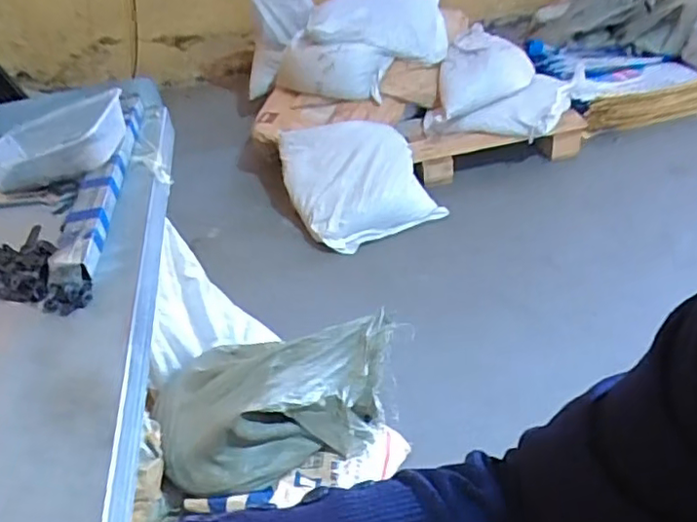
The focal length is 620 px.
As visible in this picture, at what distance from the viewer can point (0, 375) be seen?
433 mm

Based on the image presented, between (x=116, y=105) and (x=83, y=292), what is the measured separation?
0.770 ft

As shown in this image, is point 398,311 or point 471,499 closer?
point 471,499

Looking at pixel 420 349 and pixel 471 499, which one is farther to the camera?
pixel 420 349

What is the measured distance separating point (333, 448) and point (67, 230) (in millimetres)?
784

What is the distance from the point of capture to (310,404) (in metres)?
1.101

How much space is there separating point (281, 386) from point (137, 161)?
0.578 meters

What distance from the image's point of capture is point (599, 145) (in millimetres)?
2378

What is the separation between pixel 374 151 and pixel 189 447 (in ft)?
4.026

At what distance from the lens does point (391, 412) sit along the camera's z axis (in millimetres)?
1330

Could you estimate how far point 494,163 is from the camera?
2127mm

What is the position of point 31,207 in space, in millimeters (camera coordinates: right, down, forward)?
(-315, -53, 607)

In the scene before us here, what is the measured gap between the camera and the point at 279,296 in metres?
1.742

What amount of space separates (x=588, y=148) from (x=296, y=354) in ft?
5.367

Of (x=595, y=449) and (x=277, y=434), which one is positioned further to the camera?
(x=277, y=434)

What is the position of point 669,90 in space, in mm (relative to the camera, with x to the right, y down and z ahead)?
(1320, -704, 2561)

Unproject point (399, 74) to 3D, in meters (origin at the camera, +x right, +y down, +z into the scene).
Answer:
(0.181, -0.668, 2.210)

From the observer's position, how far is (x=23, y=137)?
26.67 inches

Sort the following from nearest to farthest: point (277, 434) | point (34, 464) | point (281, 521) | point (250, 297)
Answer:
point (281, 521), point (34, 464), point (277, 434), point (250, 297)

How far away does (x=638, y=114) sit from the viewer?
2.486 meters

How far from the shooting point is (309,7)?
85.59 inches

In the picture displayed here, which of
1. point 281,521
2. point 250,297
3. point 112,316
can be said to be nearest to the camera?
point 281,521

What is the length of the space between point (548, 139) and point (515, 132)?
0.607 feet
